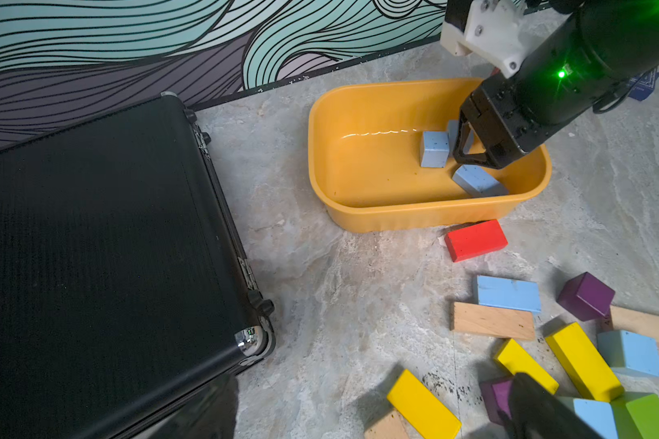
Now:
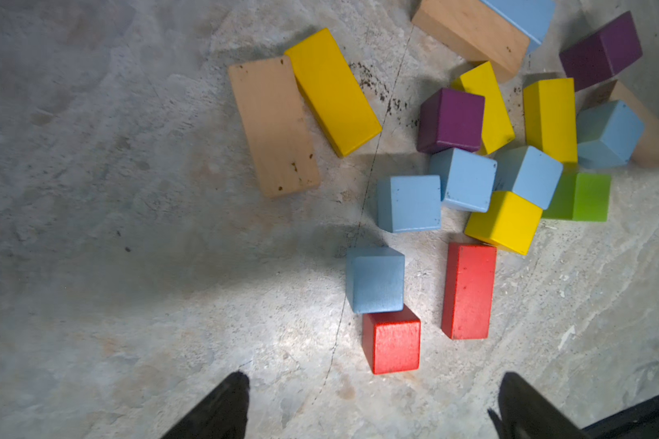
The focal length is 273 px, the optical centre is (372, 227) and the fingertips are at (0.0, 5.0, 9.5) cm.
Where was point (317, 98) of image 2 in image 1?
[414, 419]
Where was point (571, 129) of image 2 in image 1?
[598, 358]
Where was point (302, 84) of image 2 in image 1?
[404, 415]
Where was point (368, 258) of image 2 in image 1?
out of view
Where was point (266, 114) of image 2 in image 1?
out of view
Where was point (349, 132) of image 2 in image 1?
[442, 436]
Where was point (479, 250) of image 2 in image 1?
out of view
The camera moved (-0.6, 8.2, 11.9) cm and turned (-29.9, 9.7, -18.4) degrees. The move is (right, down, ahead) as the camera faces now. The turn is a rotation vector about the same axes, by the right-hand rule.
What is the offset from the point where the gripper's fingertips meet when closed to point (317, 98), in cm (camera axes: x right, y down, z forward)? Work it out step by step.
In image 1: (414, 419)
Lens distortion: small, but non-square pixels can throw off triangulation
Depth: about 15.1 cm
Right of the camera: about -3.0 cm
Down from the camera: about -6.7 cm
Offset = (right, down, depth) - fingertips = (-3.0, -6.7, 15.1) - (0.0, 5.0, 9.5) = (-3.0, -11.7, 5.6) cm
Would the fingertips close on that exact spot? no
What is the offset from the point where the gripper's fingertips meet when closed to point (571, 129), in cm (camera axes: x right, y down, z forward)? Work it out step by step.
In image 1: (598, 358)
Lens distortion: small, but non-square pixels can throw off triangulation
Depth: about 19.1 cm
Right of the camera: about 14.0 cm
Down from the camera: about -6.4 cm
Offset = (right, down, depth) - fingertips = (14.0, -6.4, 19.1) - (0.0, 5.0, 9.5) = (14.0, -11.4, 9.6) cm
Would the fingertips close on that exact spot? no
